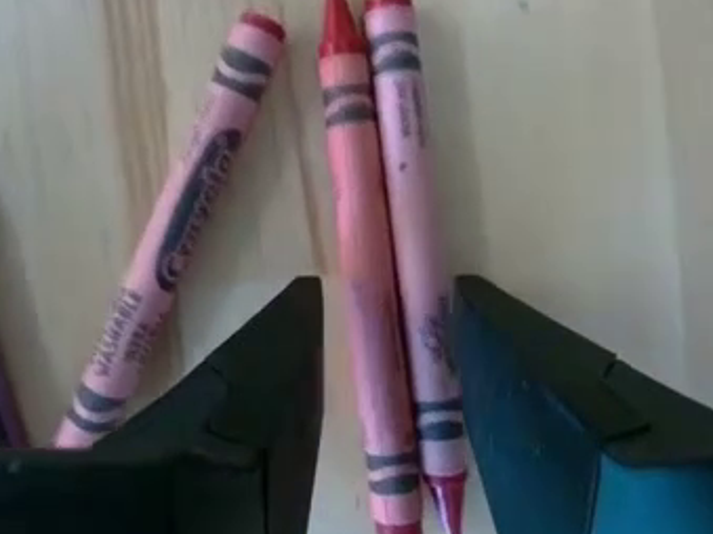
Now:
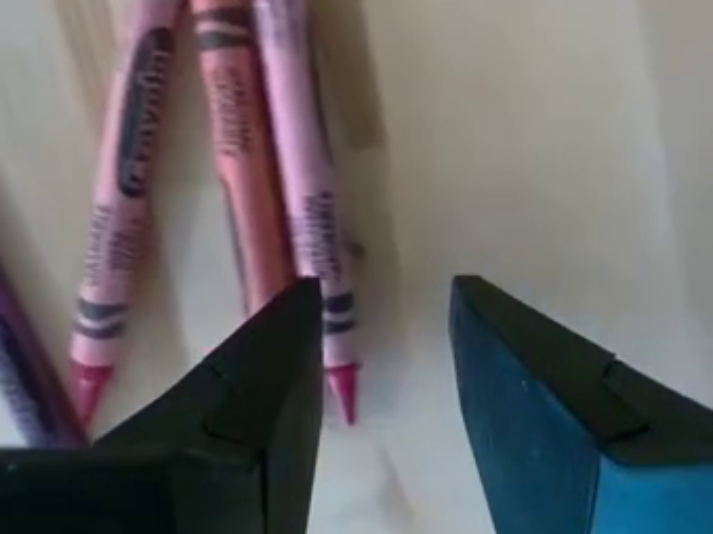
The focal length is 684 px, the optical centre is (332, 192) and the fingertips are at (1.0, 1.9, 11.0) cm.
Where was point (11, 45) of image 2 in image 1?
[54, 116]
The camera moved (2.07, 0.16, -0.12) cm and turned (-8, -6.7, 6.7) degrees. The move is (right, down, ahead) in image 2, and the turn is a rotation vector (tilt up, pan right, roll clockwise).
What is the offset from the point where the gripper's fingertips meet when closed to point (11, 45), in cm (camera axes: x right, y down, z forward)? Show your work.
Match in image 1: (54, 116)
Lens distortion: small
Corrected for the turn = (54, 116) rotated by (8, 6.7, -6.7) degrees = (126, 51)
Disparity in x = 126 - 11 = 115 px
Pixels from centre = 126 - 332 = -206 px
Depth = (focal length * move right - pixels from centre * move ahead) / disparity = (684 * 2.07 - (-206) * (-0.12)) / 115 = (1415.88 - 24.72) / 115 = 1391.16 / 115 = 12.1 cm
Right of the camera = (x - centre x) * depth / focal length = (11 - 332) * 12.1 / 684 = -5.7 cm
Down from the camera = (y - centre y) * depth / focal length = (45 - 192) * 12.1 / 684 = -2.6 cm
Offset = (right, down, depth) - fingertips = (-5.7, -2.6, 12.1) - (1.0, 1.9, 11.0) = (-6.7, -4.5, 1.1) cm
Is that point where the fingertips would close? no
